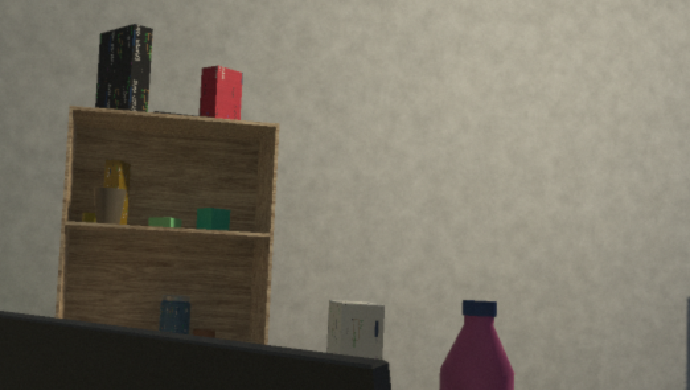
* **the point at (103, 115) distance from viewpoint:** 226 centimetres
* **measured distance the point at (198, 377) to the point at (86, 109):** 197 centimetres
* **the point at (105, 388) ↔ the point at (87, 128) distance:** 218 centimetres
